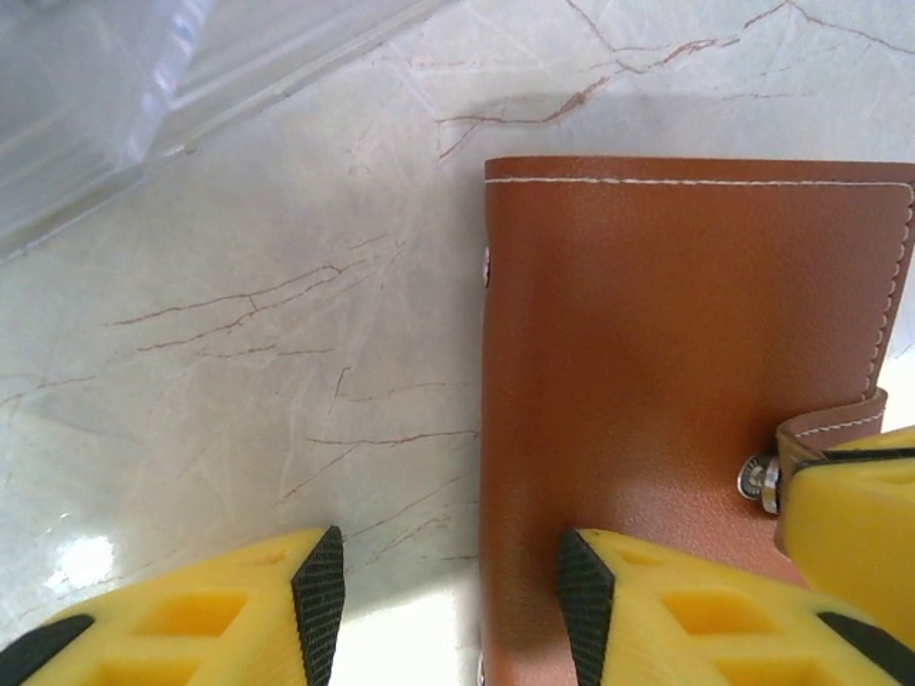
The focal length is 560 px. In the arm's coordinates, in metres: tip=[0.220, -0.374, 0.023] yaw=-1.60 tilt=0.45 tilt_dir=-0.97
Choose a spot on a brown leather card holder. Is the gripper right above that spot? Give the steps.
Brown leather card holder: at (688, 330)
Where the gripper would land: (439, 536)
Offset right in the picture ≈ 0.033 m
Offset up in the picture ≈ 0.037 m
Picture right, in the arm's axes = (cos(yaw), sin(yaw)) = (cos(-1.60), sin(-1.60)) = (-0.029, -1.000)
Picture up, in the arm's axes = (-sin(yaw), cos(yaw)) = (1.000, -0.029)
Move = offset right · picture right + offset up · picture up = 0.033 · (-0.029, -1.000) + 0.037 · (1.000, -0.029) = (0.036, -0.034) m
Goal = tip + move = (0.220, -0.374) + (0.036, -0.034) = (0.256, -0.408) m
Distance to move = √(0.036² + (-0.034)²) = 0.050 m
Lined up (within 0.02 m)? 0.050 ≥ 0.02, so no
